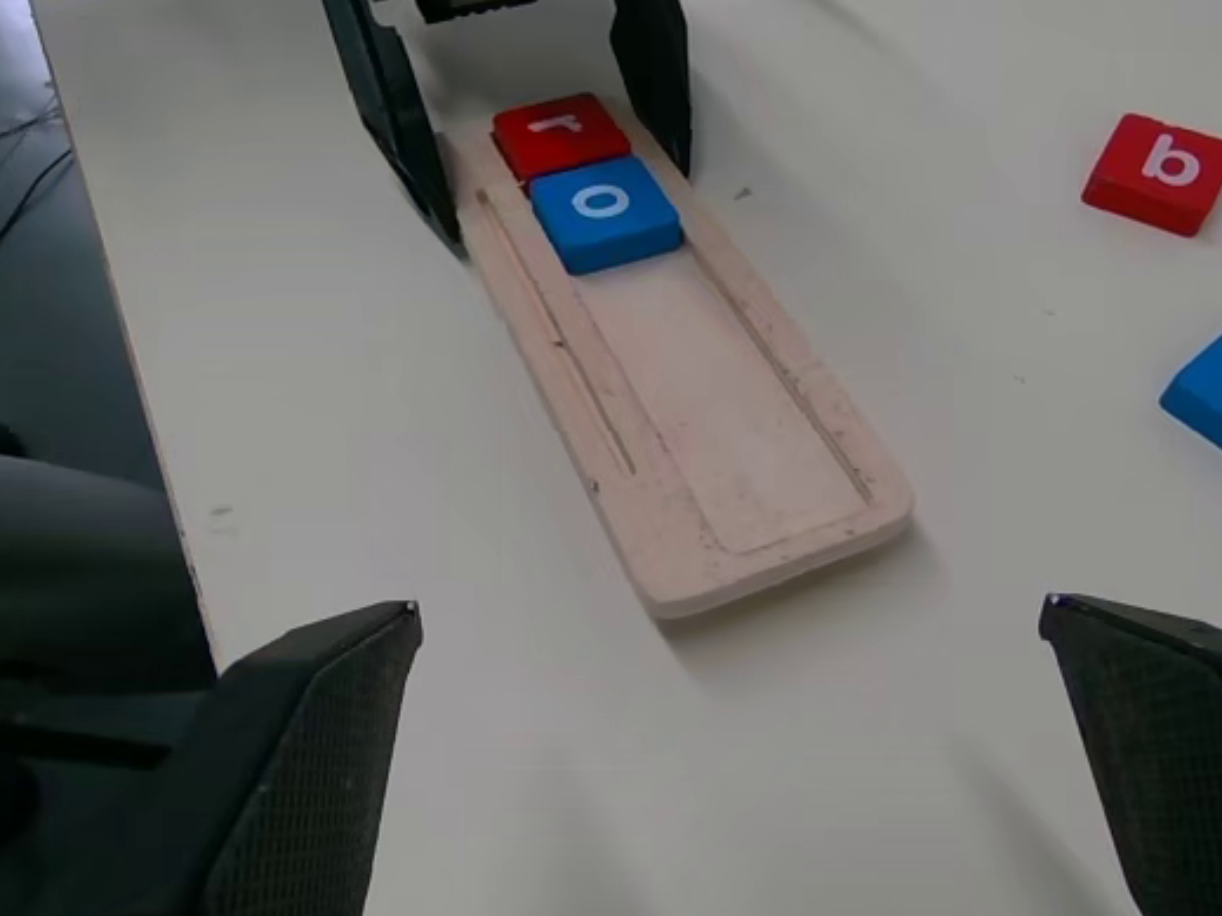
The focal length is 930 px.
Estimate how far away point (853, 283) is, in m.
0.25
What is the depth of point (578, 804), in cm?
18.2
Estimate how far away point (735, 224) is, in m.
0.26
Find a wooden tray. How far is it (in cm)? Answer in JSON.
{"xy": [733, 472], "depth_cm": 20.7}
